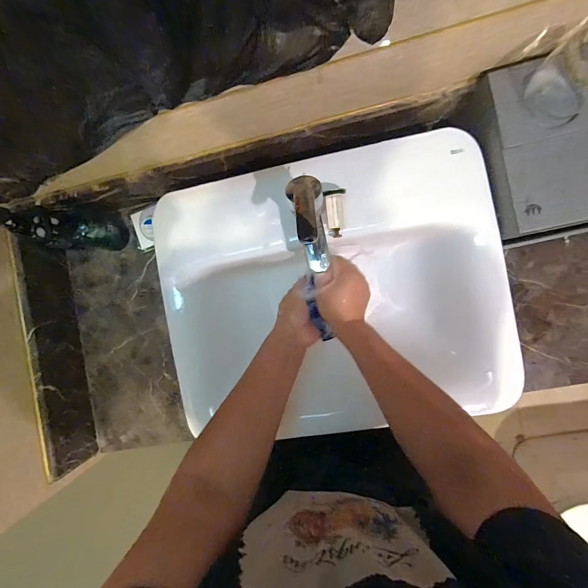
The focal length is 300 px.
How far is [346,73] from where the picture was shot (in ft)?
1.23

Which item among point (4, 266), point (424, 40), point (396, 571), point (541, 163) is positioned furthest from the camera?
point (4, 266)

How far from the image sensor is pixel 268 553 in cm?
23.6

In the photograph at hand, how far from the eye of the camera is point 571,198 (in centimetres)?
41.3

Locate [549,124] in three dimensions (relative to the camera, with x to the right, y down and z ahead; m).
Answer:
(0.346, -0.230, 0.401)

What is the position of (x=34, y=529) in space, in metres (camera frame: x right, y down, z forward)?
(-0.413, 0.376, 0.473)

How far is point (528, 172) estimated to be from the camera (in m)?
0.41

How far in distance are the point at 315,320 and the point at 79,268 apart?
1.708 ft

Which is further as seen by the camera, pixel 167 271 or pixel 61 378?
pixel 61 378

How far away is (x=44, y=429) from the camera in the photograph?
1.755 feet

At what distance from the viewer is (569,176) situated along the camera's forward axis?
0.41 metres

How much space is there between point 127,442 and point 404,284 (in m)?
0.65

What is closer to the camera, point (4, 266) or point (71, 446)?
point (4, 266)

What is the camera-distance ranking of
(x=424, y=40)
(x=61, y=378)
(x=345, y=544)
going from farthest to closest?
(x=61, y=378) > (x=424, y=40) > (x=345, y=544)

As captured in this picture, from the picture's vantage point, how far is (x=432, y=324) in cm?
51.6

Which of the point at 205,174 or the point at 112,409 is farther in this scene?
the point at 112,409

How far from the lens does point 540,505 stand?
0.24 metres

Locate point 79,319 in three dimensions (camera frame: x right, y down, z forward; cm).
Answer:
(-44.9, 5.3, 62.1)

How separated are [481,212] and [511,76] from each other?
0.18 metres

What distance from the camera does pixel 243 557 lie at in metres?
0.24

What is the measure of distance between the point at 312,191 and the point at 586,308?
53.0 cm

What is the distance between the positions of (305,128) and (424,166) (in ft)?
0.65

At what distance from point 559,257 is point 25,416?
965mm
